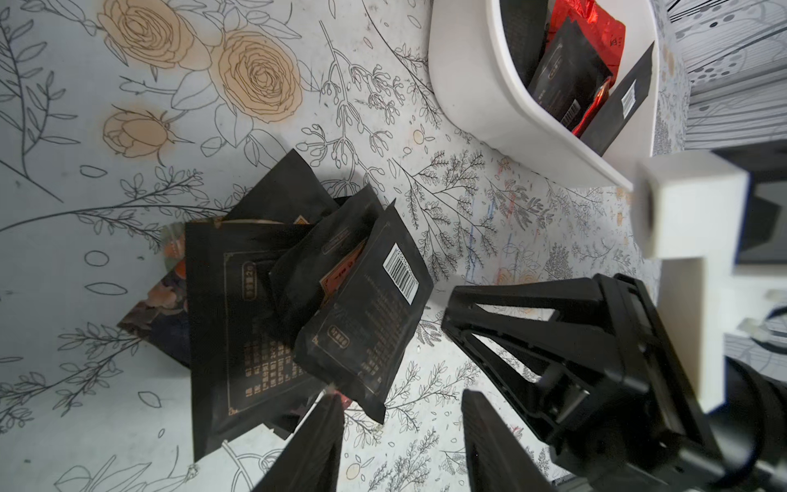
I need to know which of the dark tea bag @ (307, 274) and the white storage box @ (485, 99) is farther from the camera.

The white storage box.

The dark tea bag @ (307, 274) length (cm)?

7.6 cm.

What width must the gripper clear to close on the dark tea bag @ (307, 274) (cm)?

2.6 cm.

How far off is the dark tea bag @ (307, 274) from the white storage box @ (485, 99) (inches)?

5.3 in.

